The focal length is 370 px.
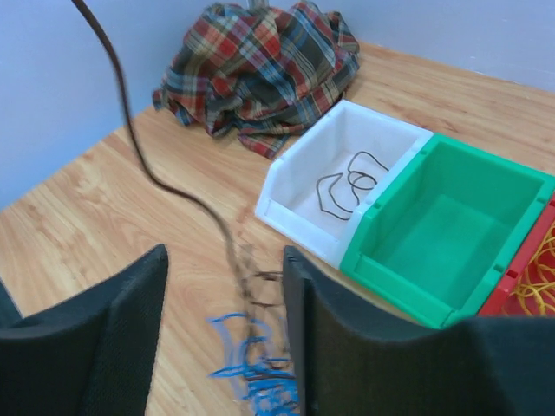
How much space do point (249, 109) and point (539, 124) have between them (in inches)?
15.61

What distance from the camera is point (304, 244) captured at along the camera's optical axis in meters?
0.415

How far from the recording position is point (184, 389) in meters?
0.363

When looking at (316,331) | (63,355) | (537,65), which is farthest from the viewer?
(537,65)

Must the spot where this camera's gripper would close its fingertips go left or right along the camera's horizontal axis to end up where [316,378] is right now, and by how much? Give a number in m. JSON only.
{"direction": "right", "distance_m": 0.029}

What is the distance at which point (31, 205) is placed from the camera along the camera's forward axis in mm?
546

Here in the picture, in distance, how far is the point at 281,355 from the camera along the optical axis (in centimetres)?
37.5

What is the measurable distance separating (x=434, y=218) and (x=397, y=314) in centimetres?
12.9

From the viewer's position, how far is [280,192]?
17.96 inches

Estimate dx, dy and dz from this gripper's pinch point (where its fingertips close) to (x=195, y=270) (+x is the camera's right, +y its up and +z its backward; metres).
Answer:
(-0.079, -0.058, -0.298)

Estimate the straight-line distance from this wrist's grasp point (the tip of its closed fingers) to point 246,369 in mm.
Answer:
263

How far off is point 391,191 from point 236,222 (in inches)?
7.76

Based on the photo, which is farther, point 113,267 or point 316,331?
point 113,267

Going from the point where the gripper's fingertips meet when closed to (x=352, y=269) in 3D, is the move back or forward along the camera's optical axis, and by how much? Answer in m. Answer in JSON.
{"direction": "forward", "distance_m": 0.237}

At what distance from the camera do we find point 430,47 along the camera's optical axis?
629mm

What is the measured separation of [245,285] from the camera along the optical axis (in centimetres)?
42.7

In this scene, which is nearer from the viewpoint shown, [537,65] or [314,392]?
[314,392]

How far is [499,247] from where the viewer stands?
0.409 meters

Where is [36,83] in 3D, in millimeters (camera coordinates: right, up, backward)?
(-375, 194, -542)

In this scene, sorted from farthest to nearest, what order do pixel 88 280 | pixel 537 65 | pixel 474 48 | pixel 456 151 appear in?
1. pixel 474 48
2. pixel 537 65
3. pixel 88 280
4. pixel 456 151

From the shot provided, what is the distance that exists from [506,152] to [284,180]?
0.949 feet

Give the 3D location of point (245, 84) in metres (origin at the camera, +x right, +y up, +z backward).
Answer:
(-0.049, 0.189, -0.566)

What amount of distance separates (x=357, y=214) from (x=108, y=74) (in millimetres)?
508

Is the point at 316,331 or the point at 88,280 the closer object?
the point at 316,331

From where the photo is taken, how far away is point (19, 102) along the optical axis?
0.537 meters

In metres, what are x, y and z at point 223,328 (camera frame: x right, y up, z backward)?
(-0.059, -0.130, -0.397)

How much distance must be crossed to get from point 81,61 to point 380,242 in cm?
53.8
